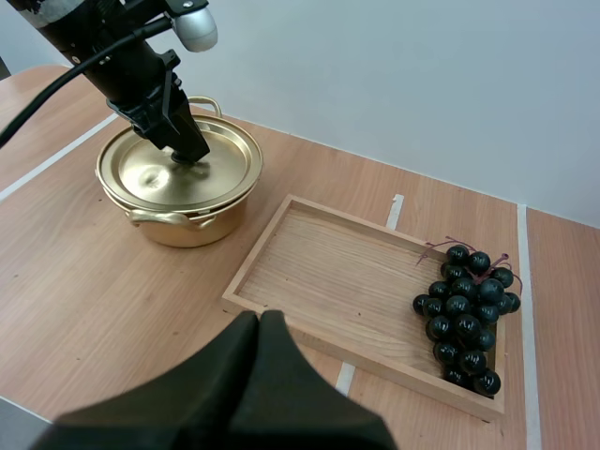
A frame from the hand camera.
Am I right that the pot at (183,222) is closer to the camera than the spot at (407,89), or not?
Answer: yes
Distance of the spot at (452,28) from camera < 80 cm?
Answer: yes
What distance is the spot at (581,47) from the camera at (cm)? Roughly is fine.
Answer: 36
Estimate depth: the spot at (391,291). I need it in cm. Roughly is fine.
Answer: 38
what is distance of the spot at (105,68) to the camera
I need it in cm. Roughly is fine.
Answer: 27
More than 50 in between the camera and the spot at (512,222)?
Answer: no
